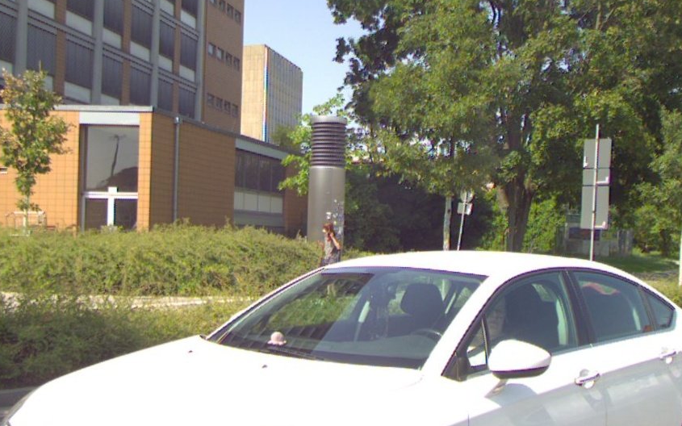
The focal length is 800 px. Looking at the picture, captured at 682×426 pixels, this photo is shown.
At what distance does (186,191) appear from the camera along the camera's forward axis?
26.9 metres

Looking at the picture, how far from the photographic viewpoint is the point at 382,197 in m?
45.4

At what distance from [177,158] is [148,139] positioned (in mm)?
1554

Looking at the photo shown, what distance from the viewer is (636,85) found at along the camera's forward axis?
121ft

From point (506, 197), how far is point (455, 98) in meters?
30.3

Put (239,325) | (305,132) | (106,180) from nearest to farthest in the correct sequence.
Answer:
(239,325), (305,132), (106,180)

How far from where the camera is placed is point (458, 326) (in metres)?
3.56

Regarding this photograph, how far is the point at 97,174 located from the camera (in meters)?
26.4

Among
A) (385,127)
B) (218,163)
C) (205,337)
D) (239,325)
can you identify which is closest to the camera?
(205,337)

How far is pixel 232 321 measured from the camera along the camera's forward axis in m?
4.38

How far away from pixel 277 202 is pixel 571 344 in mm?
31816

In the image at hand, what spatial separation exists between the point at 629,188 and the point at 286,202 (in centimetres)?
1827

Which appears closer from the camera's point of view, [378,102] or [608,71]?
[378,102]

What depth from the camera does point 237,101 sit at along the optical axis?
63678 mm

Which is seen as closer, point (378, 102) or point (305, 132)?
point (378, 102)

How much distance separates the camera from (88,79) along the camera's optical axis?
42756mm

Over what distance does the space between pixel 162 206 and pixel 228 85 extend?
37.5m

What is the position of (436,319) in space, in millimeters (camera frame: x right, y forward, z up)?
(430, 3742, -475)

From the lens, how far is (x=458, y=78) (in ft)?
44.4

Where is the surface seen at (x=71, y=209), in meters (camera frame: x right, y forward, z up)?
(-8.68, 25.05, 0.12)

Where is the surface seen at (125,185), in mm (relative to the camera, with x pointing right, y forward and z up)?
(-7859, 28504, 949)

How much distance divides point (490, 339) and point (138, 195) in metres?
21.8

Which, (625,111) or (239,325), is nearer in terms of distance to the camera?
(239,325)
